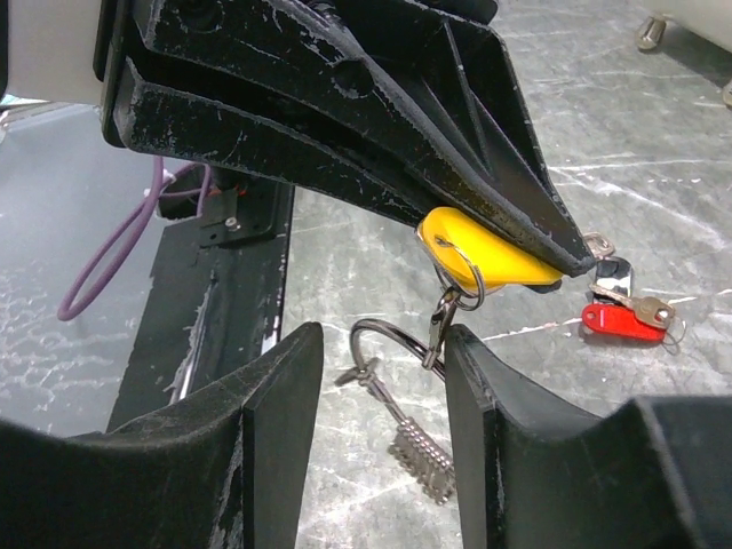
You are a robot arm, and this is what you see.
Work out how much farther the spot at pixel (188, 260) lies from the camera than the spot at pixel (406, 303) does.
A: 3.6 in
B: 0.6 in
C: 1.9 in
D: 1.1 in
A: 3.6 in
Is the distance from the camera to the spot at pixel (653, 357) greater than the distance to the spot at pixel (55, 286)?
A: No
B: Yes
A: No
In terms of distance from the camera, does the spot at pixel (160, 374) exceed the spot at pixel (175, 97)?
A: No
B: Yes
B: Yes
